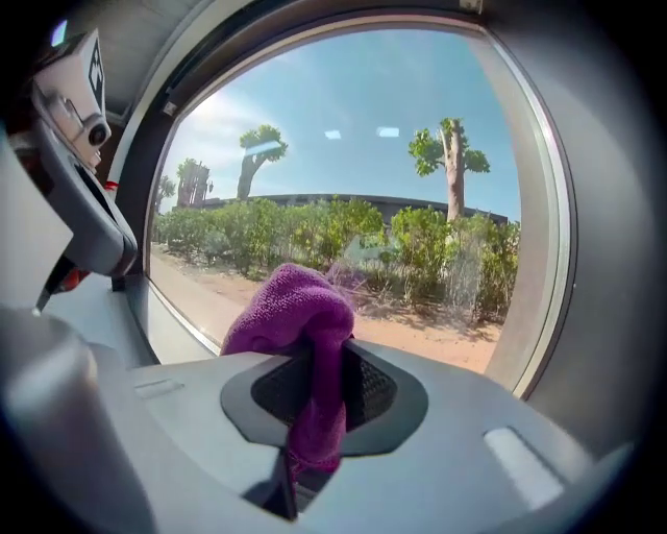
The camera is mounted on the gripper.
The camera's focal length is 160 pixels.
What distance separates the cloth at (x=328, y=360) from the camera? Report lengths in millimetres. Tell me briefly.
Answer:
Looking through the camera, the cloth at (x=328, y=360) is about 88 mm away.
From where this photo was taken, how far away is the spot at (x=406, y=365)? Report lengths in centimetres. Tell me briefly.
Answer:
The z-distance from the camera to the spot at (x=406, y=365) is 6.5 cm.
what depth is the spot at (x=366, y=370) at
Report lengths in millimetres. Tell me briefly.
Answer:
Relative to the camera, the spot at (x=366, y=370) sits at a depth of 71 mm.
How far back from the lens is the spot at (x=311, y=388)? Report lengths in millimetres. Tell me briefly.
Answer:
From the viewpoint of this photo, the spot at (x=311, y=388) is 88 mm away.
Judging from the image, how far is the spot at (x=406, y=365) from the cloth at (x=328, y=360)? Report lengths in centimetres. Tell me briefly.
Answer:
distance from the spot at (x=406, y=365) to the cloth at (x=328, y=360) is roughly 4.6 cm
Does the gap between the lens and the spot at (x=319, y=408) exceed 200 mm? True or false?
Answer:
False
